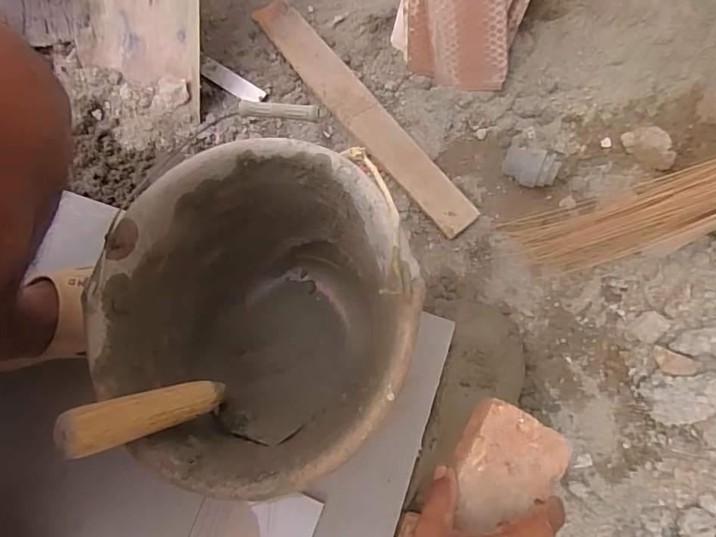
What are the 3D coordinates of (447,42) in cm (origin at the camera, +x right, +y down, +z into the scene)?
(13.0, -33.1, 69.7)

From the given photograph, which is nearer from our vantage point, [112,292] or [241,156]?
[112,292]

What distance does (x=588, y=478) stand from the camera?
1.884 feet

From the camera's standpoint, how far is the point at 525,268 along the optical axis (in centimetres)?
66.4

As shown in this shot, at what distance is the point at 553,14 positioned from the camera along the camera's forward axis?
27.92 inches

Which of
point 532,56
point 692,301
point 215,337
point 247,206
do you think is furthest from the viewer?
point 532,56

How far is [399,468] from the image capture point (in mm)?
514

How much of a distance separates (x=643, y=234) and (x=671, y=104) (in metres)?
0.280

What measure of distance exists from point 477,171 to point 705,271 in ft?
1.038

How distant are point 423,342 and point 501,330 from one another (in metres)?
0.114

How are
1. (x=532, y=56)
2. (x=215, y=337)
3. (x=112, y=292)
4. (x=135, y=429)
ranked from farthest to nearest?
(x=532, y=56), (x=215, y=337), (x=112, y=292), (x=135, y=429)

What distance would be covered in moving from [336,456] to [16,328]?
0.371 metres

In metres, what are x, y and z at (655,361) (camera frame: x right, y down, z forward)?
(0.374, 0.118, 0.613)

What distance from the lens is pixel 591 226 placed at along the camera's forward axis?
0.588 meters

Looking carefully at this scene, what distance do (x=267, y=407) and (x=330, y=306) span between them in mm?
151

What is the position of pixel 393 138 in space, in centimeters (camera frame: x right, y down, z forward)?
(5.2, -19.6, 71.3)

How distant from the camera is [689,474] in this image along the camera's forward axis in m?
0.567

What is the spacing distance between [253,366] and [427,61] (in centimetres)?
53.3

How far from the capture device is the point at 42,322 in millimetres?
479

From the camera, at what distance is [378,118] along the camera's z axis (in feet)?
2.360

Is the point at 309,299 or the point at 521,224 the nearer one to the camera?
the point at 309,299

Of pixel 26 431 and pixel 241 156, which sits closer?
pixel 241 156

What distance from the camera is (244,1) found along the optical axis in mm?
781
